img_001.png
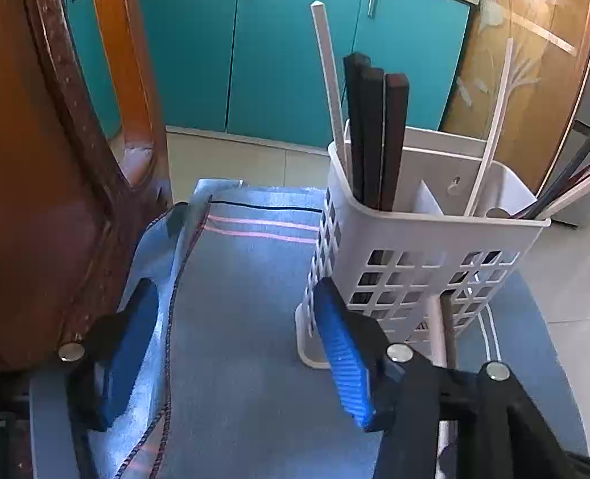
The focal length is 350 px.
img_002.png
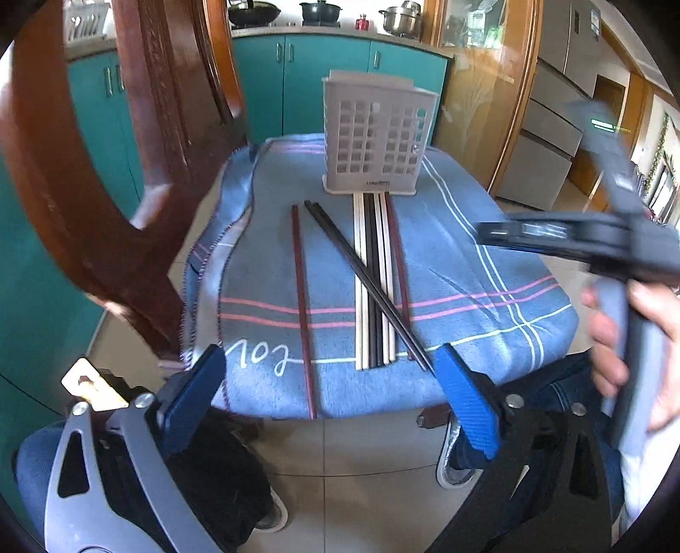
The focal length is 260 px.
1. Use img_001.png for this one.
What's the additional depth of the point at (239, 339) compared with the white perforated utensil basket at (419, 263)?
The point at (239, 339) is 2.9 inches farther back.
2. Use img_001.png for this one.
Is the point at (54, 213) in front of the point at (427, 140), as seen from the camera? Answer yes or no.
yes
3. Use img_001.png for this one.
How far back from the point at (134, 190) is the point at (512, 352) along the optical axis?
By about 2.4 inches.
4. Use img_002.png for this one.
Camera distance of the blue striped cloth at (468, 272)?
Roughly 9.9 inches from the viewpoint.
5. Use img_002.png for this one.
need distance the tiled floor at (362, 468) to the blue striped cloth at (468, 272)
Somewhere around 18.4 inches.
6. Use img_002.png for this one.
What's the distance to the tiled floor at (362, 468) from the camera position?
About 17.4 inches from the camera.
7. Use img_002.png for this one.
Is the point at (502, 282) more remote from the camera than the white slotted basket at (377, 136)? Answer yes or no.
no
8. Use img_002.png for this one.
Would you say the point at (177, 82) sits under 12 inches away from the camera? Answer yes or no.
yes
